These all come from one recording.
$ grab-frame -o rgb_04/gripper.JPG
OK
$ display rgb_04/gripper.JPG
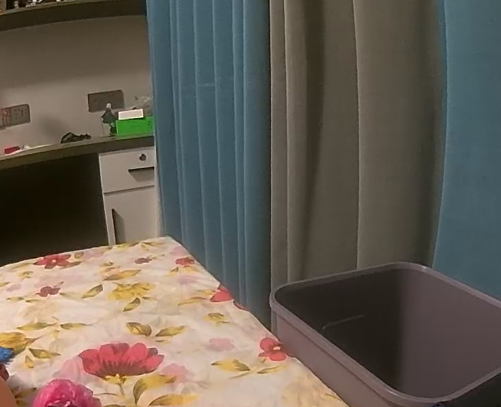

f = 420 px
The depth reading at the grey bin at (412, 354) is 52.1 cm.
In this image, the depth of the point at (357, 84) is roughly 53.4 cm.
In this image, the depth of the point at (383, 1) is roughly 48.6 cm.
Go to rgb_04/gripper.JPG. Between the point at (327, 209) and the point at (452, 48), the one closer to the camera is the point at (452, 48).
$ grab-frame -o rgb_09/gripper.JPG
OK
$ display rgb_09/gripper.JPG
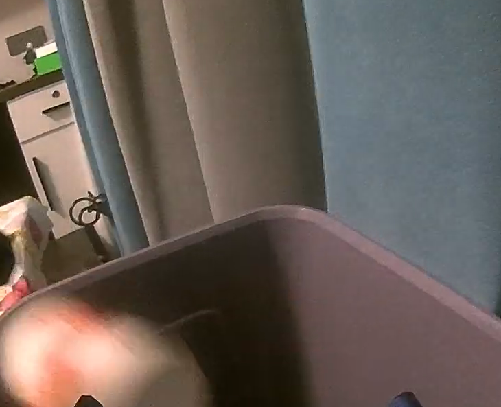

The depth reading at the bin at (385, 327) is 24.4 cm.
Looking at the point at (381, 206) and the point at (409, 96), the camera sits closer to the point at (409, 96).
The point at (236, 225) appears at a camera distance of 30.5 cm.
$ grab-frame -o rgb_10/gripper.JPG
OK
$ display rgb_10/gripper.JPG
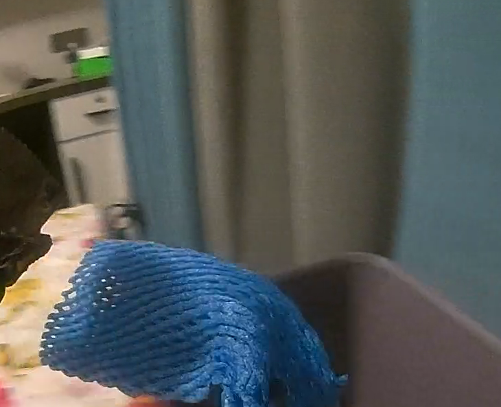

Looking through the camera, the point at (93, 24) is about 171.9 cm away.
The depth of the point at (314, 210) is 40.8 cm.
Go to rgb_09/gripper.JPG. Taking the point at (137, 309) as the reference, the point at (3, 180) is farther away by 104.6 cm.
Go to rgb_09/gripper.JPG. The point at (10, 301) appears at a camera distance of 33.2 cm.
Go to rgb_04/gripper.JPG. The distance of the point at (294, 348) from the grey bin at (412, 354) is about 23.0 cm.
